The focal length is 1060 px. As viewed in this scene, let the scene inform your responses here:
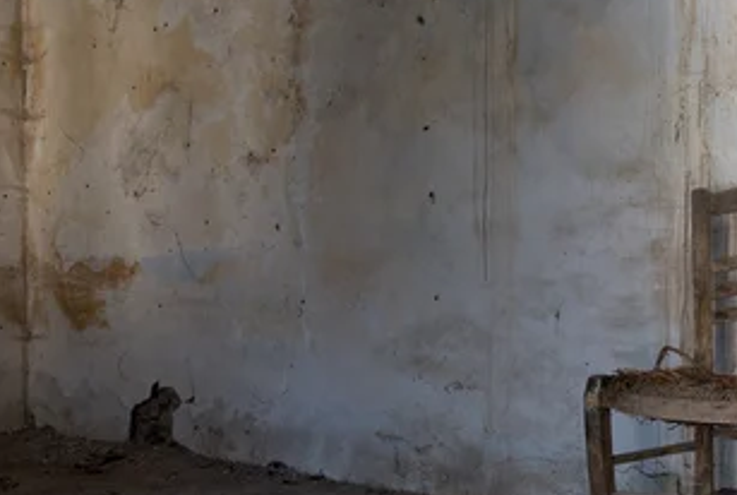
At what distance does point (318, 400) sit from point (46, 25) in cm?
260

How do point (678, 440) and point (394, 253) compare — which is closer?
point (678, 440)

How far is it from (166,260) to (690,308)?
2.62 m

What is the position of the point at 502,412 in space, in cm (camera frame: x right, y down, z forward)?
(48, 58, 372)

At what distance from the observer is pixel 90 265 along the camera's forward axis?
5.40m

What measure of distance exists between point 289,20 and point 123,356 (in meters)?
1.83

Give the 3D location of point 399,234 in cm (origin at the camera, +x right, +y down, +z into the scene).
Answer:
(12, -5, 407)

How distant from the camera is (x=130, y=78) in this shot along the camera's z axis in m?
5.20

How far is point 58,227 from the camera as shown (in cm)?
557

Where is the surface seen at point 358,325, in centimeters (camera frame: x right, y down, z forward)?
(-3, 31, 421)

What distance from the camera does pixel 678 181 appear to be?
129 inches

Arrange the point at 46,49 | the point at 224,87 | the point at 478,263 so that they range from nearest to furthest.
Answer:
the point at 478,263 < the point at 224,87 < the point at 46,49

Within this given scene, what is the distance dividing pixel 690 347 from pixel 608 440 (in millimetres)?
709

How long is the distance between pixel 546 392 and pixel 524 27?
50.0 inches

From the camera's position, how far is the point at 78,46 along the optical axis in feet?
17.9

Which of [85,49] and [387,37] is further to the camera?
[85,49]

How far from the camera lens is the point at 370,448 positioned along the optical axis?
13.6 ft

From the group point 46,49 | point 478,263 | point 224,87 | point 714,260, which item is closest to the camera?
point 714,260

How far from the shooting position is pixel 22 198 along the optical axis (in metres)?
5.72

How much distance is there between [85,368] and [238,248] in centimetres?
123

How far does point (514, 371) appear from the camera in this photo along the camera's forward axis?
3692mm

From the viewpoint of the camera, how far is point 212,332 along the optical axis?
4.80m

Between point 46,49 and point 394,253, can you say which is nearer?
point 394,253
